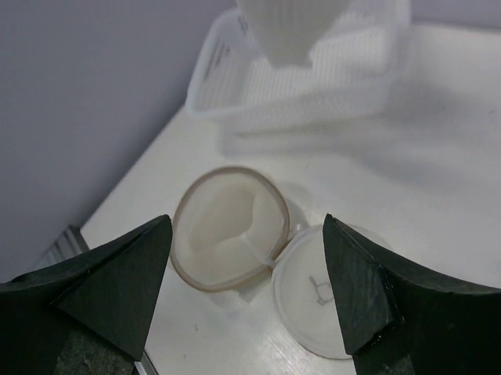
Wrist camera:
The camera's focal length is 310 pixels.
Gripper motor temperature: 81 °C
[request] What's the distance from the claw tips to the white perforated basket at (352, 87)? (in cm) Tell me briefly.
[reply] 30.3 cm, roughly.
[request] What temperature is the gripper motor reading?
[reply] The gripper motor is reading 81 °C.
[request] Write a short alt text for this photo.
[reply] A robot gripper's view of a round, pale container and a flat disc on a white table, with a white plastic basket behind them.
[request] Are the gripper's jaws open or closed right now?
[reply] The gripper is open, with a wide gap between its two dark jaws.
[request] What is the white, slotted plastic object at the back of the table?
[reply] A plastic basket
